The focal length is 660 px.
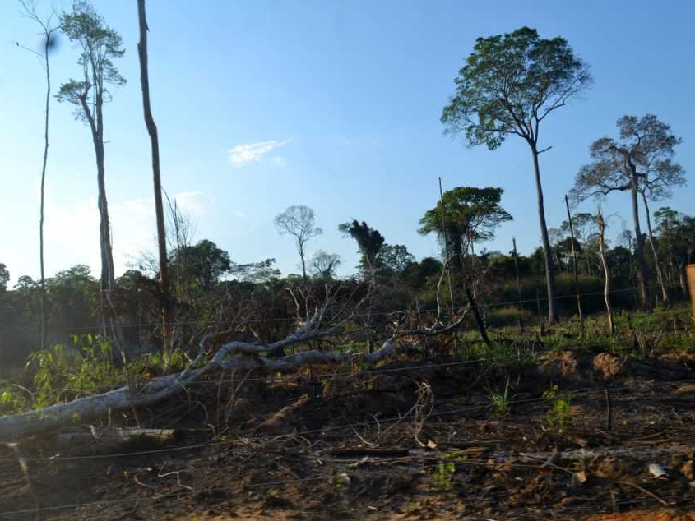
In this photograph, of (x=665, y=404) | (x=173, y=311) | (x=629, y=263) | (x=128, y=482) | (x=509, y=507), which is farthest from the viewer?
(x=629, y=263)

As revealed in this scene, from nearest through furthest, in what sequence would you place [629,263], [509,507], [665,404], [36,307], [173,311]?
[509,507]
[665,404]
[173,311]
[36,307]
[629,263]

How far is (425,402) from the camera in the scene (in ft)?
22.8

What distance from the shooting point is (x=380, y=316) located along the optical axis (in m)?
10.8

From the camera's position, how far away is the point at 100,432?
262 inches

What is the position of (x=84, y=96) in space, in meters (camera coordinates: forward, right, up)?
(23.21, -9.40, 5.86)

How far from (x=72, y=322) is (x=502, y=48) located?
58.3 feet

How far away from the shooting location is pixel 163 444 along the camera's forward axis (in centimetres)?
659

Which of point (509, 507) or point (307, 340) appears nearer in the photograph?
point (509, 507)

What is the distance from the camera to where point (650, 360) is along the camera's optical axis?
9.45 metres

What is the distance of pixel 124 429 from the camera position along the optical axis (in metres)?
6.91

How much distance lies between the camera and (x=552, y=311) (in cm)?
1804

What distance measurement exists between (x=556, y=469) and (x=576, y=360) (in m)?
4.70

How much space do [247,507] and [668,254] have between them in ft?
104

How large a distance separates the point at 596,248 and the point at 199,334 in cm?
2932

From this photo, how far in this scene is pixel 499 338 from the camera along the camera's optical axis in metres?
11.2

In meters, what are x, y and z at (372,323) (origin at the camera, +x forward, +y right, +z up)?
(10.28, 0.40, -0.99)

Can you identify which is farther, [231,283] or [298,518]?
[231,283]

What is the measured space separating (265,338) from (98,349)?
341cm

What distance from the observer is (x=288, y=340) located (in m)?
9.06

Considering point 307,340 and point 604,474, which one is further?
point 307,340

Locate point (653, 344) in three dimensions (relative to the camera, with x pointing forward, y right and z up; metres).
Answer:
(10.22, 4.72, -1.30)

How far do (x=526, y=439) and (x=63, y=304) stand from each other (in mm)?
21505
